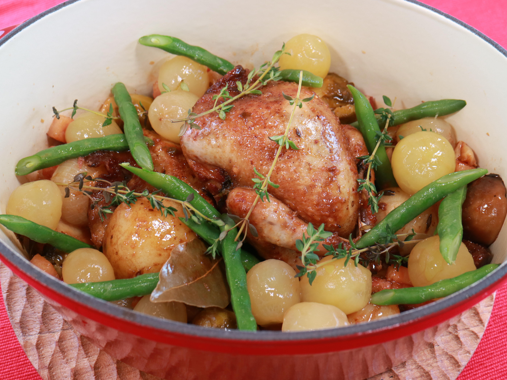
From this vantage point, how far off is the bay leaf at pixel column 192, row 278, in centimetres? About 25.1 centimetres.
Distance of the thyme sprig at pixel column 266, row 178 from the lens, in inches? Close to 9.9 inches.
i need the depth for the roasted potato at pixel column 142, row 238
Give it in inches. About 10.6 inches from the camera.
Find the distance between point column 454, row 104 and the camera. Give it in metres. The camera is 0.303 metres from point column 454, row 104.
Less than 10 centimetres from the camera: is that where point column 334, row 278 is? no
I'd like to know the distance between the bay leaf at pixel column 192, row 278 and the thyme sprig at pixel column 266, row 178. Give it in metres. I get 0.052 metres.
